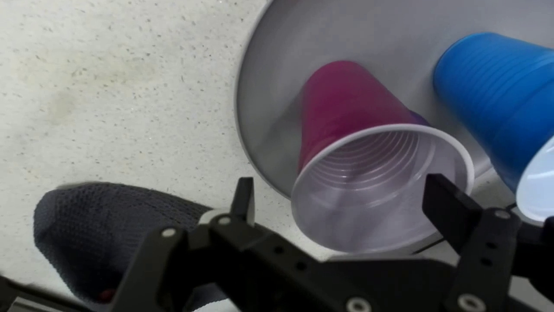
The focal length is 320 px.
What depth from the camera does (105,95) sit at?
24.6cm

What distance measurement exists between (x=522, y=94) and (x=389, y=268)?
5.67 inches

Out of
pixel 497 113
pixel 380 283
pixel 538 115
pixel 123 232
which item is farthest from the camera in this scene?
pixel 123 232

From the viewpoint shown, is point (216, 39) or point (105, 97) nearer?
point (216, 39)

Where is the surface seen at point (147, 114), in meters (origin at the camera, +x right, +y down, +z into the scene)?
(-0.109, -0.031, 0.259)

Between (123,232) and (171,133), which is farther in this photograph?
(123,232)

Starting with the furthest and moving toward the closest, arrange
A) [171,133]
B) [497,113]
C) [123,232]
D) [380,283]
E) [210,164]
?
[123,232]
[210,164]
[171,133]
[497,113]
[380,283]

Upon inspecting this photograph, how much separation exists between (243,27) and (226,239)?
168 mm

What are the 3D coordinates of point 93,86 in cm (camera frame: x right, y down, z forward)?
(-14.2, -5.0, 24.1)

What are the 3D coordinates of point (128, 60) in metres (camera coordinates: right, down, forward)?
(-0.110, -0.067, 0.230)

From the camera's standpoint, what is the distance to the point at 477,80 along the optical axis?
0.204 metres

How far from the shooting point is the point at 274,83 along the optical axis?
247 millimetres

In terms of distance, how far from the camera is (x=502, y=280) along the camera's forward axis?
0.075 metres

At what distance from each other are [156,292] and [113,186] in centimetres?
25.1

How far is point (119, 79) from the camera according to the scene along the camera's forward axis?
23.9 cm

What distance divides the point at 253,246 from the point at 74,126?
239 mm

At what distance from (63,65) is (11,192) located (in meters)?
0.158

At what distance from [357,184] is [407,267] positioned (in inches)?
5.17

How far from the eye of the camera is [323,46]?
0.762ft

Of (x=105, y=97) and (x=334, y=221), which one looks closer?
(x=334, y=221)

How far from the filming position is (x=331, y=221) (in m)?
0.198

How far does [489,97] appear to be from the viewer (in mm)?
191

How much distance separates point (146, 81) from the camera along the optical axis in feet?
0.791
